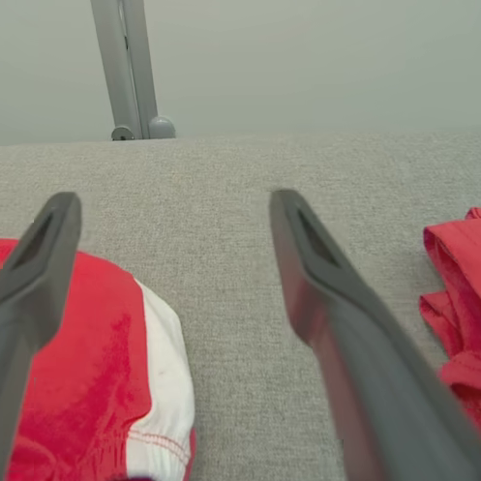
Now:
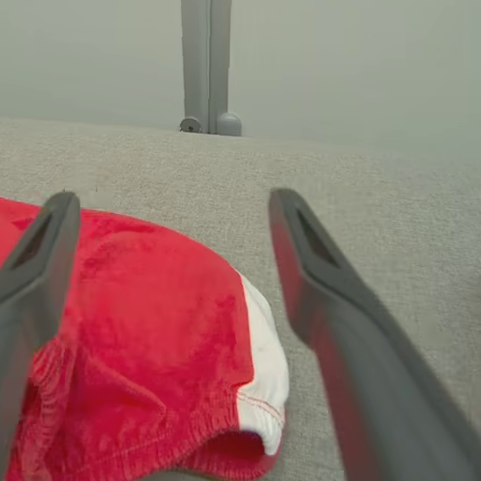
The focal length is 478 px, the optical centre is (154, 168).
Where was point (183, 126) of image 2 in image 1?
[114, 136]
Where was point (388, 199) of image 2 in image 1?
[308, 183]
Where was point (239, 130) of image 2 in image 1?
[172, 132]
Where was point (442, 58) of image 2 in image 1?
[358, 36]
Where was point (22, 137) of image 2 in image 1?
out of view
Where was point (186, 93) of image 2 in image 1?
[112, 102]
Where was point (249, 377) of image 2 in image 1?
[144, 410]
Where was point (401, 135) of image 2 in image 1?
[331, 117]
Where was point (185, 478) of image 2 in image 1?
out of view
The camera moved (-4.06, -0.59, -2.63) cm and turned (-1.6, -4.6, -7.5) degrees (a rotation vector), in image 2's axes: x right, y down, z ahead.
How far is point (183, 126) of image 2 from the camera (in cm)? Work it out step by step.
Same point in image 1: (114, 136)
Lens distortion: small
Without the rotation = (114, 136) rotated by (1.6, 4.6, 7.5) degrees = (158, 120)
Parallax in x = 158 − 183 = -25 px
Pixels from centre = 158 − 154 = 4 px
Depth = (focal length × move right − pixels from centre × move ahead) ÷ parallax = (478 × (-4.06) − 4 × (-2.63)) ÷ (-25) = (-1940.68 − (-10.52)) ÷ (-25) = -1930.16 ÷ (-25) = 77.2 cm
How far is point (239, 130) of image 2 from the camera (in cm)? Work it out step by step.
Same point in image 1: (172, 132)
Lens distortion: small
Without the rotation = (172, 132) rotated by (1.6, 4.6, 7.5) degrees = (216, 123)
Parallax in x = 216 − 239 = -23 px
Pixels from centre = 216 − 154 = 62 px
Depth = (focal length × move right − pixels from centre × move ahead) ÷ parallax = (478 × (-4.06) − 62 × (-2.63)) ÷ (-23) = (-1940.68 − (-163.06)) ÷ (-23) = -1777.62 ÷ (-23) = 77.3 cm
